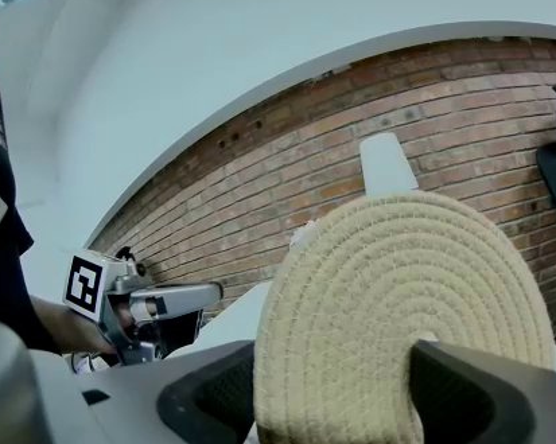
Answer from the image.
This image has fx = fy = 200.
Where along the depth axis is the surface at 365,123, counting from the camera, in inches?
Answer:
24.7 inches.
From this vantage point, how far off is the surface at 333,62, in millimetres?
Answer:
573 millimetres.
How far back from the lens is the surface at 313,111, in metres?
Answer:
0.707 metres.
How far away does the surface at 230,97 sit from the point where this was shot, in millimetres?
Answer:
691 millimetres.
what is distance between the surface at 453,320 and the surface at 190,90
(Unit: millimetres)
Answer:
1003 millimetres.
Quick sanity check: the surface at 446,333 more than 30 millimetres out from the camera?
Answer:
Yes.
